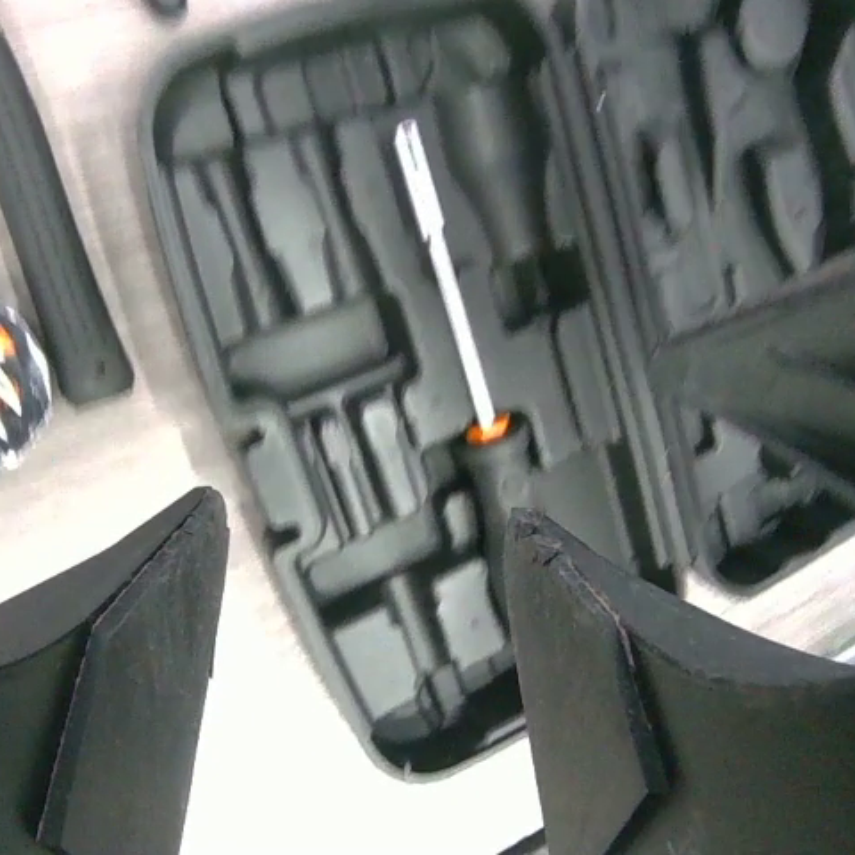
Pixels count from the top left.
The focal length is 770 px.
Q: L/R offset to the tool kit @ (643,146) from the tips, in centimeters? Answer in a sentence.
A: I need to move sideways to line up with the tool kit @ (643,146), and the move is 10.3 centimeters right.
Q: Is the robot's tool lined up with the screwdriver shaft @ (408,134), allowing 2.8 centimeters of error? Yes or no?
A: yes
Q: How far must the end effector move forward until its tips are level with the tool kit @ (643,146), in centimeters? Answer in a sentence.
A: The along-axis distance from the fingertips to the tool kit @ (643,146) works out to 18.3 centimeters.
